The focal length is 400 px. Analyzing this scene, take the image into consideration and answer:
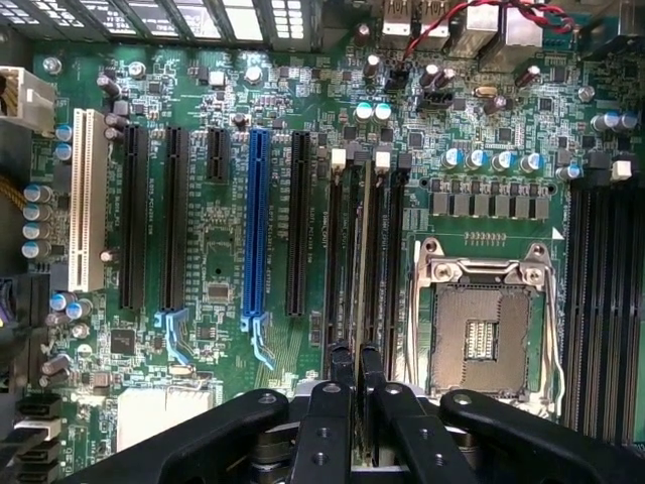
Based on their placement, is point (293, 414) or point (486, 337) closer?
point (293, 414)

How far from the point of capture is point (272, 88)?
199mm

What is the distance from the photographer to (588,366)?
0.201m

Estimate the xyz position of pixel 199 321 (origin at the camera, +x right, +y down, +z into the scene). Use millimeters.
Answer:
(-62, 38, 200)

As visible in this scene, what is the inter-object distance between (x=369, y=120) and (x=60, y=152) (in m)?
0.150

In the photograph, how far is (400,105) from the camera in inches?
7.87

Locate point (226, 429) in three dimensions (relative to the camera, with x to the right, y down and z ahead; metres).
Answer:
(-0.021, 0.041, 0.088)

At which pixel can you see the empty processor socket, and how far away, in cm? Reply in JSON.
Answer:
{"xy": [483, 323], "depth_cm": 20.1}

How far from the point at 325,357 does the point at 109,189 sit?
0.449 ft

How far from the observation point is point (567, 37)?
197 millimetres

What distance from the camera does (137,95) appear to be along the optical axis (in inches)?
7.75

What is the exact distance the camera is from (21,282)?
0.583ft

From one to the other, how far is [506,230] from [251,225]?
0.422 ft

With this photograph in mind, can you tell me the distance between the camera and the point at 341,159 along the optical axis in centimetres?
18.0

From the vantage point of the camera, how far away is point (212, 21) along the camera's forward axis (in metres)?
0.177

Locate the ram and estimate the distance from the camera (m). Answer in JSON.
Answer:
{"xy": [361, 261], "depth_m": 0.192}

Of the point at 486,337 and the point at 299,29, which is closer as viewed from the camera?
the point at 299,29

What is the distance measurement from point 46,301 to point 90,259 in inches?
1.39

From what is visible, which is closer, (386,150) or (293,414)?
(293,414)
